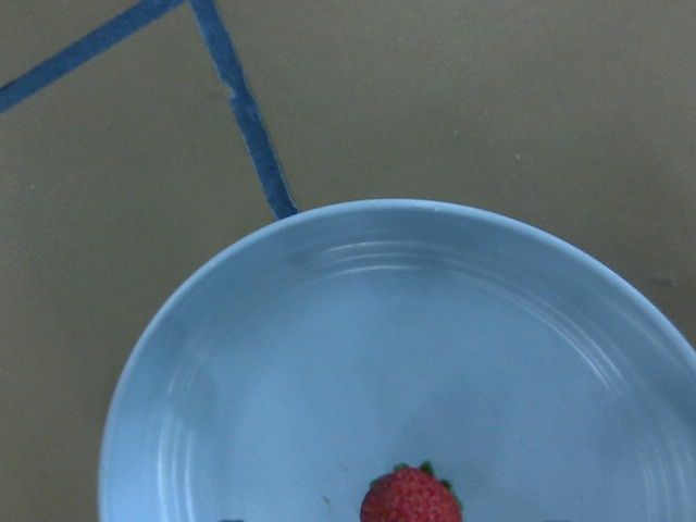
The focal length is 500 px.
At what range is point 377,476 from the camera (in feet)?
0.567

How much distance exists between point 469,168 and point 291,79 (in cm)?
7.2

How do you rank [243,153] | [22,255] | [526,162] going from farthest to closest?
[22,255]
[243,153]
[526,162]

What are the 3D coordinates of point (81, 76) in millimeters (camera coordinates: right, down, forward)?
(-109, -74, 204)

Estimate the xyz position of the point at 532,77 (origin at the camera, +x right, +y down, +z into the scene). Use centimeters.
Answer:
(6.0, -6.0, 16.5)

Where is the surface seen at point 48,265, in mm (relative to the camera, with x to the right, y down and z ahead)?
(-125, 3, 209)

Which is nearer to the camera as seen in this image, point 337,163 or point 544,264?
point 544,264

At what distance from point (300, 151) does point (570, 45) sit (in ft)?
0.316

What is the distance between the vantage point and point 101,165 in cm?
20.2

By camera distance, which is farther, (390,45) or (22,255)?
(22,255)

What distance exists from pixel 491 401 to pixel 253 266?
0.293 feet

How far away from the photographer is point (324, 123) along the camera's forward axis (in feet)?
0.594

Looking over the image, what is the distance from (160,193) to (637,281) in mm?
172

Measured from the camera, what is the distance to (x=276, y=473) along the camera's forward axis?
18.1 centimetres

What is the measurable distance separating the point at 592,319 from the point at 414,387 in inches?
2.36

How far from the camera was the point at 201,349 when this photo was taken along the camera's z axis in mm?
176

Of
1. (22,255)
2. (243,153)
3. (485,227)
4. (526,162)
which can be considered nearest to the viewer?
(485,227)

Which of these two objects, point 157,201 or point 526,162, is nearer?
point 526,162

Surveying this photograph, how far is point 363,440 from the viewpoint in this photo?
0.572 ft

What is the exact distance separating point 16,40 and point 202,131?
9.6cm

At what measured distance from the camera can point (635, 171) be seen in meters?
0.158

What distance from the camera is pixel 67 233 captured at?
8.12 inches

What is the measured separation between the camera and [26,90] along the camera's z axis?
210 millimetres
